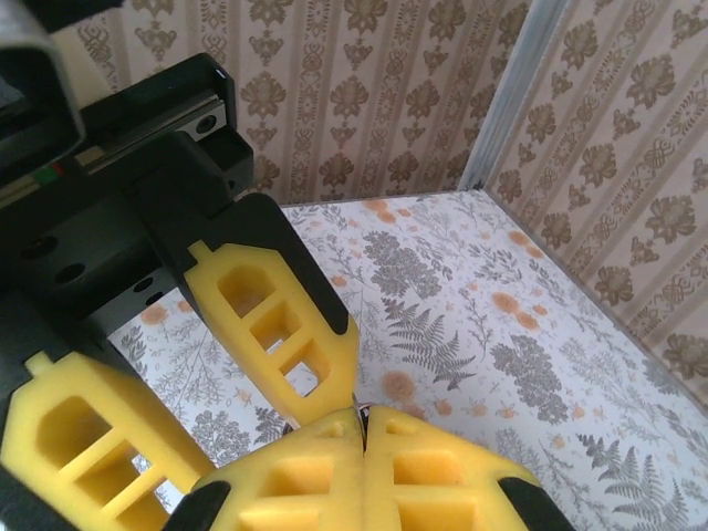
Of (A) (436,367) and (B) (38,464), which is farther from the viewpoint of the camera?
(A) (436,367)

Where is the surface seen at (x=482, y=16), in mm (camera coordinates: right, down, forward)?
(205, -405, 696)

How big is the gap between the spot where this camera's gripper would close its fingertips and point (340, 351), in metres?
0.02

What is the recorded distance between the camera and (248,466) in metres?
0.07

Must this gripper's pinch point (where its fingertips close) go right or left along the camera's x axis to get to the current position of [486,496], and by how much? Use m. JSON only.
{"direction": "right", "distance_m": 0.017}

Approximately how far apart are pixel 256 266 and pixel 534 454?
484 millimetres

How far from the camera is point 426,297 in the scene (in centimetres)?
62.4

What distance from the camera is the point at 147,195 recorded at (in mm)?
94

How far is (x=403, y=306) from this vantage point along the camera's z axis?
1.970 ft

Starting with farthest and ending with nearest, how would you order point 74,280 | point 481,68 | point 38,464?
point 481,68 > point 74,280 > point 38,464

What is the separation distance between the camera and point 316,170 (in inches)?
30.82

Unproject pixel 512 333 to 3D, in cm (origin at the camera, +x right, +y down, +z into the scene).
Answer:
(21.7, 9.5, 60.1)

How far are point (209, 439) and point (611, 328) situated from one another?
581 millimetres

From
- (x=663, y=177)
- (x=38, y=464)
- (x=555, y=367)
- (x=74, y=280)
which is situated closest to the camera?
(x=38, y=464)

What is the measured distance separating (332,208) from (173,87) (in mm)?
636

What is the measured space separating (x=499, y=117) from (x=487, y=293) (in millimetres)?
388

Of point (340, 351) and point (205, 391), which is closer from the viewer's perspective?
point (340, 351)

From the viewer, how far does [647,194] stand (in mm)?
629

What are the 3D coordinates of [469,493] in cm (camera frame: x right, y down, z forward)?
(1.6, 3.2, 6.0)

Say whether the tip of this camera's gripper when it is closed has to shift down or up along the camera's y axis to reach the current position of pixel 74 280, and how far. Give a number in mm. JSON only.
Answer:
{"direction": "up", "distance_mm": 32}

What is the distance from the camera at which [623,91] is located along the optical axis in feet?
2.10

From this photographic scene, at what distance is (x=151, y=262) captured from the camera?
0.413ft

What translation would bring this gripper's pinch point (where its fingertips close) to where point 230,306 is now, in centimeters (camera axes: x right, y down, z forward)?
(-2.9, -2.7, 0.1)

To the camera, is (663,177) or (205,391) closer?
(205,391)

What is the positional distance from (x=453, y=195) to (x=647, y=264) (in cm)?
35.0

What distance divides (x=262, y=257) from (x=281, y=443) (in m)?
0.04

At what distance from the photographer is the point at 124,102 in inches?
3.89
